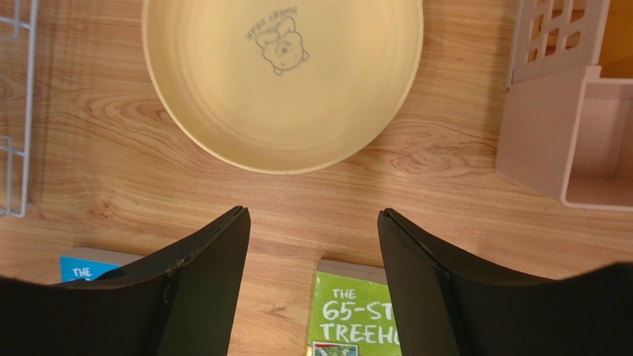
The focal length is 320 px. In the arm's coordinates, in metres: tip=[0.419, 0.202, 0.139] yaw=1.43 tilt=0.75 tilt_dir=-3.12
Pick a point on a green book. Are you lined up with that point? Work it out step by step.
Green book: pixel (352, 324)
Where the gripper would land if lowered straight down: (334, 177)
Error right in the picture ~ 0.017 m
Error up in the picture ~ -0.120 m
Picture right, in the arm's axes = (cos(yaw), sin(yaw)) = (cos(1.43), sin(1.43)) = (0.140, 0.990)
Picture up, in the arm's axes = (-sin(yaw), cos(yaw)) = (-0.990, 0.140)
Move = error right * picture right + error up * picture up = 0.017 * (0.140, 0.990) + (-0.120) * (-0.990, 0.140) = (0.121, 0.000) m
New position = tip + move = (0.419, 0.202) + (0.121, 0.000) = (0.540, 0.202) m
Length of the move = sqrt(0.121**2 + 0.000**2) = 0.121 m
Lined up (within 0.02 m)? 0.121 >= 0.02, so no
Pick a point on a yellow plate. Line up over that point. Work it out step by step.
Yellow plate: pixel (282, 74)
Where the gripper would land if lowered straight down: (334, 177)
Error right in the picture ~ -0.043 m
Error up in the picture ~ 0.085 m
Picture right, in the arm's axes = (cos(yaw), sin(yaw)) = (cos(1.43), sin(1.43)) = (0.140, 0.990)
Picture up, in the arm's axes = (-sin(yaw), cos(yaw)) = (-0.990, 0.140)
Move = error right * picture right + error up * picture up = -0.043 * (0.140, 0.990) + 0.085 * (-0.990, 0.140) = (-0.090, -0.031) m
New position = tip + move = (0.419, 0.202) + (-0.090, -0.031) = (0.329, 0.171) m
Length of the move = sqrt((-0.090)**2 + (-0.031)**2) = 0.095 m
Lined up before the move (within 0.02 m)? 0.095 >= 0.02, so no
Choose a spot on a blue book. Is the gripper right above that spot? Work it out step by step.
Blue book: pixel (86, 262)
Where the gripper would land if lowered straight down: (334, 177)
Error right in the picture ~ -0.232 m
Error up in the picture ~ -0.082 m
Picture right, in the arm's axes = (cos(yaw), sin(yaw)) = (cos(1.43), sin(1.43)) = (0.140, 0.990)
Picture up, in the arm's axes = (-sin(yaw), cos(yaw)) = (-0.990, 0.140)
Move = error right * picture right + error up * picture up = -0.232 * (0.140, 0.990) + (-0.082) * (-0.990, 0.140) = (0.049, -0.241) m
New position = tip + move = (0.419, 0.202) + (0.049, -0.241) = (0.468, -0.039) m
Length of the move = sqrt(0.049**2 + (-0.241)**2) = 0.246 m
Lined up (within 0.02 m)? 0.246 >= 0.02, so no
